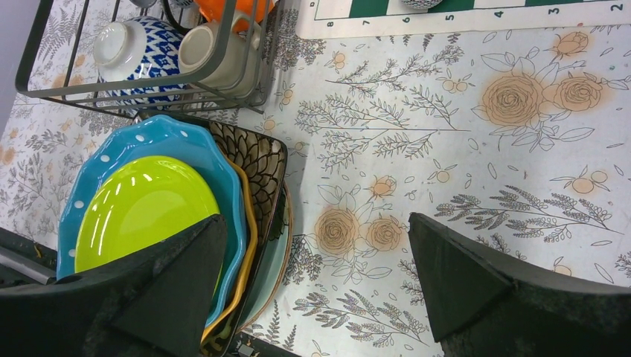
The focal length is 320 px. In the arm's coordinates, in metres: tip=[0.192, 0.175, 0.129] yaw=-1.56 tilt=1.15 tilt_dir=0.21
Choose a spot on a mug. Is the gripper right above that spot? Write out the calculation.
Mug: pixel (196, 47)
Where the gripper would land: (379, 237)
Offset right in the picture ≈ -0.137 m
Offset up in the picture ≈ 0.164 m
Picture right, in the arm's axes = (cos(yaw), sin(yaw)) = (cos(-1.56), sin(-1.56)) = (0.011, -1.000)
Picture up, in the arm's axes = (-sin(yaw), cos(yaw)) = (1.000, 0.011)
Move = offset right * picture right + offset up * picture up = -0.137 * (0.011, -1.000) + 0.164 * (1.000, 0.011) = (0.162, 0.139) m
New position = tip + move = (0.192, 0.175) + (0.162, 0.139) = (0.354, 0.314) m
Length of the move = sqrt(0.162^2 + 0.139^2) = 0.213 m
Lined up (within 0.02 m)? 0.213 >= 0.02, so no
